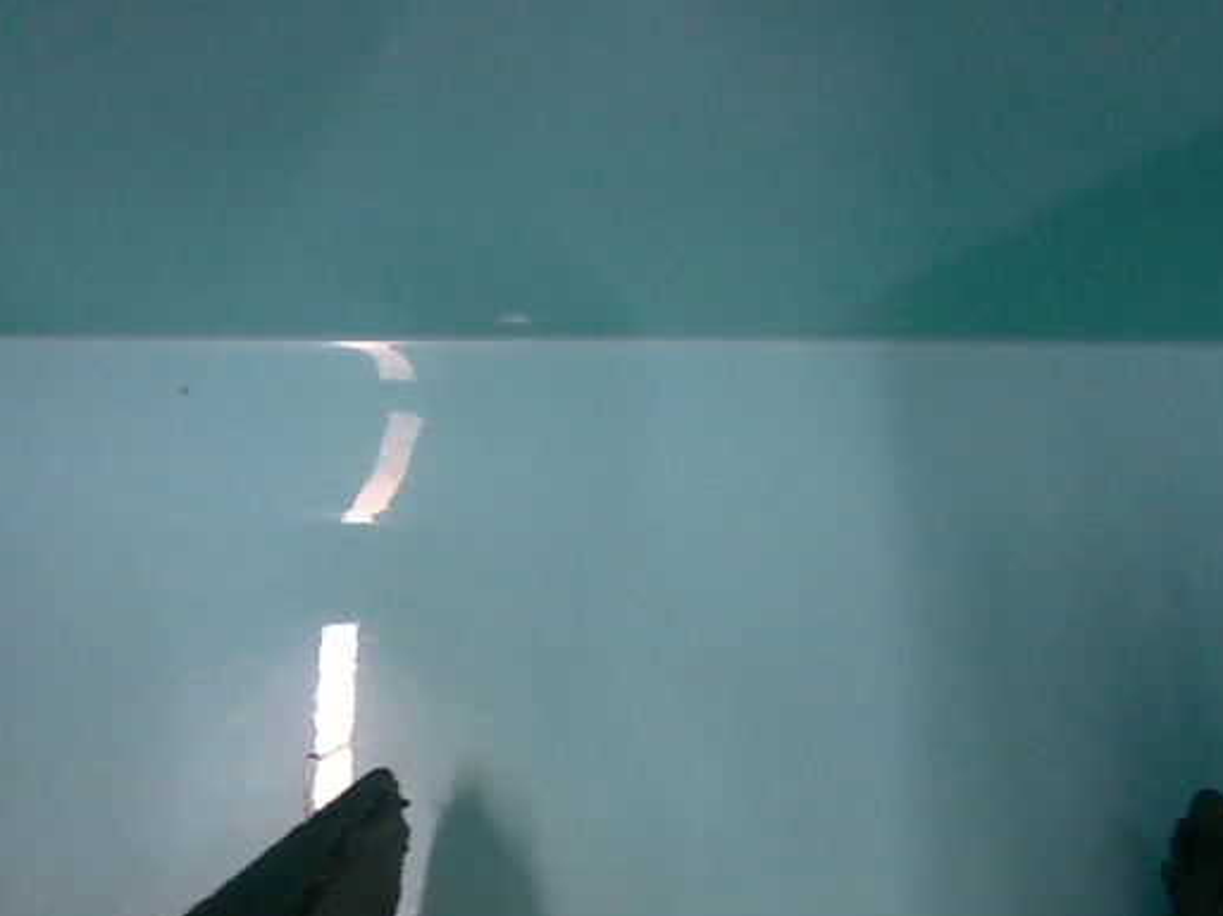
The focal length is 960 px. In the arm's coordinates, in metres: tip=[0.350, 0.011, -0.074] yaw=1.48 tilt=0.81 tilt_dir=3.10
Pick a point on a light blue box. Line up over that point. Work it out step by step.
Light blue box: pixel (685, 597)
Where the gripper would land: (782, 809)
Gap right in the image ~ -0.011 m
Gap up in the image ~ 0.025 m
Image right, in the arm's axes = (cos(yaw), sin(yaw)) = (cos(1.48), sin(1.48)) = (0.091, 0.996)
Image up, in the arm's axes = (-sin(yaw), cos(yaw)) = (-0.996, 0.091)
Move = gap right * image right + gap up * image up = -0.011 * (0.091, 0.996) + 0.025 * (-0.996, 0.091) = (-0.026, -0.009) m
Target = tip + move = (0.350, 0.011) + (-0.026, -0.009) = (0.324, 0.002) m
Length of the move = sqrt((-0.026)**2 + (-0.009)**2) = 0.028 m
Already lined up (within 0.02 m)? 0.028 >= 0.02, so no
